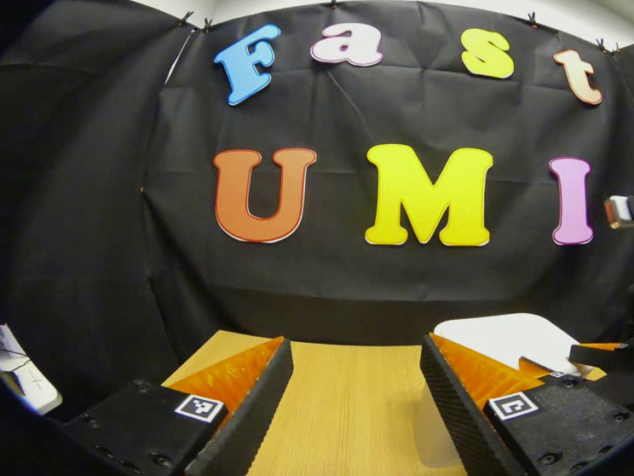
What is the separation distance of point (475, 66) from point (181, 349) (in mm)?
1396

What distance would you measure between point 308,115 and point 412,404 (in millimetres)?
838

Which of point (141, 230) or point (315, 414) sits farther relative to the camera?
point (141, 230)

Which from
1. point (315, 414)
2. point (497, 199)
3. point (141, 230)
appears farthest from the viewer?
point (141, 230)

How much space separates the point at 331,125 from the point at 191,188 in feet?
1.469

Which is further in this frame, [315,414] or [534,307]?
[534,307]

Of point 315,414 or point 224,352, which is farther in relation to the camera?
point 224,352

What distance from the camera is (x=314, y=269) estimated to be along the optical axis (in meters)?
0.705

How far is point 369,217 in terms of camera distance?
663 millimetres

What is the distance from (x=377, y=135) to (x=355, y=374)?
2.239ft

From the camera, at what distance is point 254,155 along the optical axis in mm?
695

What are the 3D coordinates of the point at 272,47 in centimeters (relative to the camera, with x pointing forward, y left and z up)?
(65.9, 17.6, 67.6)

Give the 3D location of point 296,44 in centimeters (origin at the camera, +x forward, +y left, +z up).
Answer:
(64.6, 9.5, 67.4)

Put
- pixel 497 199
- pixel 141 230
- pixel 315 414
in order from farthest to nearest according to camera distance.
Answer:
pixel 141 230 → pixel 497 199 → pixel 315 414

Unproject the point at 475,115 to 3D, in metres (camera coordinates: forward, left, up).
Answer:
(0.567, -0.412, 0.374)

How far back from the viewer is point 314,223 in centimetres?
68.9

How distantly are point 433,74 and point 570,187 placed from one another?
53.8cm

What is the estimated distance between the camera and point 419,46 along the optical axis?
568mm

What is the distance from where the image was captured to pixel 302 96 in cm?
66.2

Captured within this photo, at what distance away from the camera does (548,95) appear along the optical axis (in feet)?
1.603

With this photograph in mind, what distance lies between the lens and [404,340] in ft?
2.286

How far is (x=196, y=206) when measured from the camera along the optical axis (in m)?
0.739

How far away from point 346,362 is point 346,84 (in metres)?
0.846
